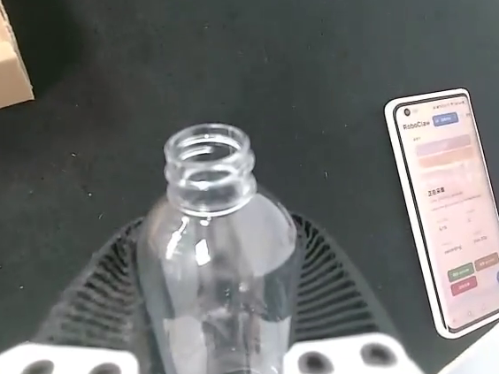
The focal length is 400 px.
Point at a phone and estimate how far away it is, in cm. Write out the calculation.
Location: (454, 211)
Edges: (423, 95), (480, 326)
Apparent size = √((480 - 423)² + (326 - 95)²) = 238 px
True size ≈ 15.8 cm
Depth = focal length · true size / apparent size = 400 · 15.8 / 238 = 26.6 cm
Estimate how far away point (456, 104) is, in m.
0.28
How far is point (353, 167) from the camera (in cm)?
25.0
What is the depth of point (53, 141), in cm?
20.0
